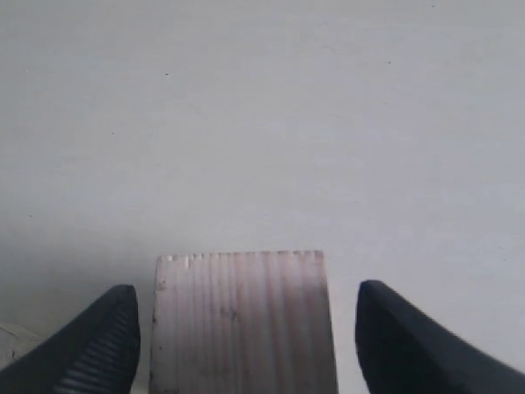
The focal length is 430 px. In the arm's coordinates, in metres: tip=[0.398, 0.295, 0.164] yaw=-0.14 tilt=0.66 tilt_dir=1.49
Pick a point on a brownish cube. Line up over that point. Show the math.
Brownish cube: pixel (239, 339)
Spot straight below the gripper: (247, 316)
Gap right in the image ≈ -0.002 m
Gap up in the image ≈ -0.006 m
Image right, in the arm's axes = (cos(yaw), sin(yaw)) = (cos(-0.14), sin(-0.14)) = (0.990, -0.140)
Image up, in the arm's axes = (-sin(yaw), cos(yaw)) = (0.140, 0.990)
Move = gap right · image right + gap up · image up = -0.002 · (0.990, -0.140) + (-0.006) · (0.140, 0.990) = (-0.003, -0.006) m
Target = tip + move = (0.398, 0.295) + (-0.003, -0.006) = (0.395, 0.289) m
Distance to move = √((-0.003)² + (-0.006)²) = 0.007 m
Already lined up (within 0.02 m)? 0.007 < 0.02, so yes
